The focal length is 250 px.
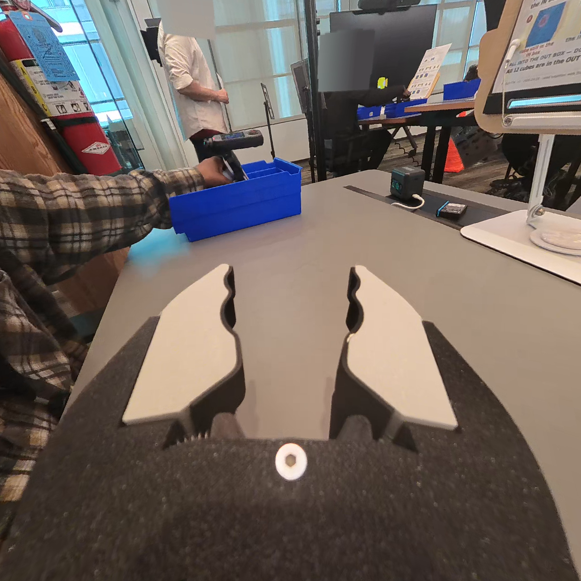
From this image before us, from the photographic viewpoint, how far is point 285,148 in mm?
4907

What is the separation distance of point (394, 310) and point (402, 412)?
42 millimetres

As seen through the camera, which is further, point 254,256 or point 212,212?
point 212,212

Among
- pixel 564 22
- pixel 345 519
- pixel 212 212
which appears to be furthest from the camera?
pixel 212 212

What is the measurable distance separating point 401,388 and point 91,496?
0.229 ft

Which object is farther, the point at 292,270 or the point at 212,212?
the point at 212,212

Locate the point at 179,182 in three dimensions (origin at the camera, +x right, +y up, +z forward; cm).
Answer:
(-22.8, 22.3, 52.3)

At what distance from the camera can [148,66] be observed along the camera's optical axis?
11.977 feet

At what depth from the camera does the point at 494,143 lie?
2255 millimetres

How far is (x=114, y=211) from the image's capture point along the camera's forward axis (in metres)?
0.457

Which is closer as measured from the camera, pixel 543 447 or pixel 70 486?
pixel 70 486

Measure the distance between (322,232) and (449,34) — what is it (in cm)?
722.1

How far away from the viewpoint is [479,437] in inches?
2.26

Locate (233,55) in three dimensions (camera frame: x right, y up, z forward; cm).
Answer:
(-92.2, 380.7, 405.0)

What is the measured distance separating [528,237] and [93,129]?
946 mm

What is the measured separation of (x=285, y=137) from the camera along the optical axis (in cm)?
481.4

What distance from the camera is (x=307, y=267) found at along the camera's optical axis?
1.337 ft

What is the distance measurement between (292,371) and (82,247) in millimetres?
430

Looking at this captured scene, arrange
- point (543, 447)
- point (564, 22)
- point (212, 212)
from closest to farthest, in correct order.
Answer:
point (543, 447) < point (564, 22) < point (212, 212)

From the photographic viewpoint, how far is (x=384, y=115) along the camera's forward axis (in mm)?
2384

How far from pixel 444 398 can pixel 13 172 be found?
0.577 meters

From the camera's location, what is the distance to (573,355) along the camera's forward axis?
8.67 inches

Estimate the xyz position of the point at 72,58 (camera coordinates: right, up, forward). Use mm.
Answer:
(-2948, 3146, 3416)
